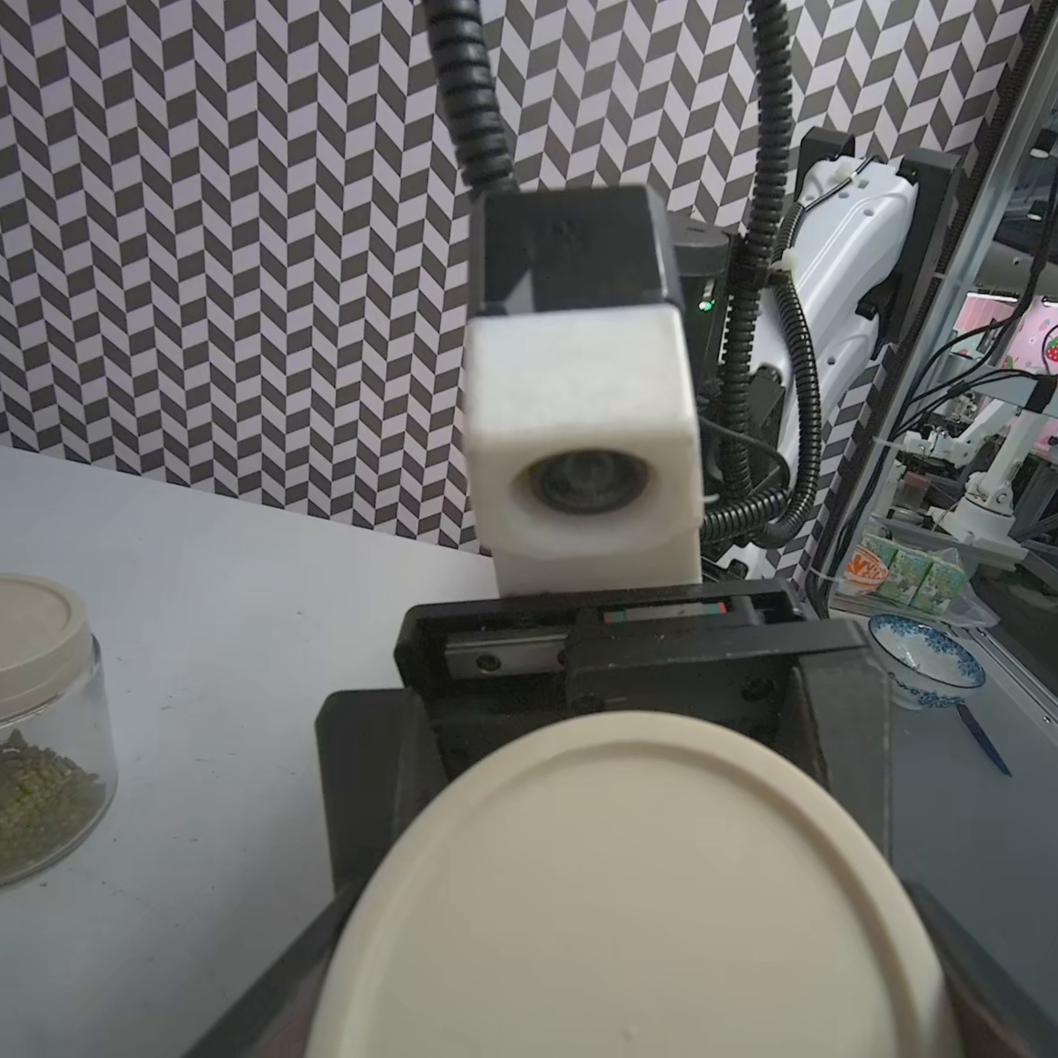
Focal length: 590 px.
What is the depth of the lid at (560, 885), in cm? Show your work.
True size: about 6.5 cm
Edge pixels: (368, 885), (900, 885)
Apparent size = 900 - 368 = 532 px
Depth = focal length * true size / apparent size = 590 * 6.5 / 532 = 7.2 cm
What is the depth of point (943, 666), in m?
0.591
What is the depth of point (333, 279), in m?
0.581
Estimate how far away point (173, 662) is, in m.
0.399
